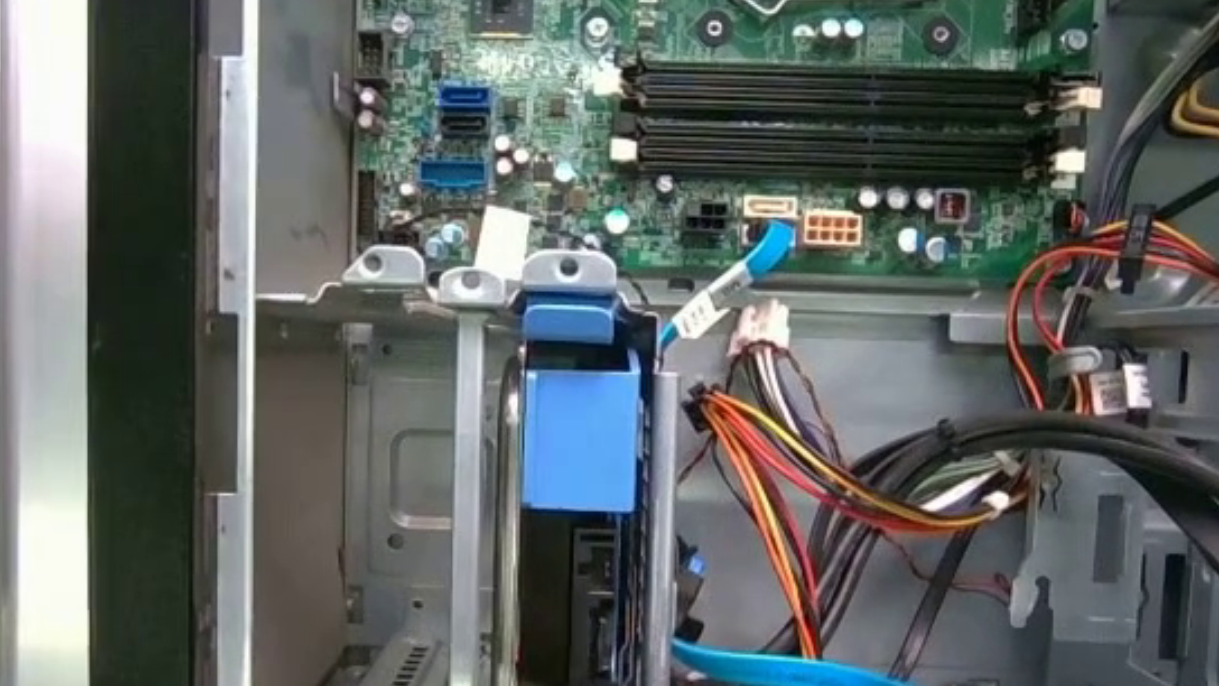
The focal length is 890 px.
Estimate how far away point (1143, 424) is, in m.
0.258
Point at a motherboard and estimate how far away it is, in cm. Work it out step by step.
Location: (657, 57)
Endpoints: (358, 53), (1093, 71)
Size in pixels = sqrt((1093 - 358)**2 + (71 - 53)**2) = 735 px
Real size ~ 24.6 cm
Depth = focal length * real size / size in pixels = 890 * 24.6 / 735 = 29.8 cm
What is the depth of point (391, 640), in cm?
32.2
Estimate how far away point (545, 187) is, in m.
0.303
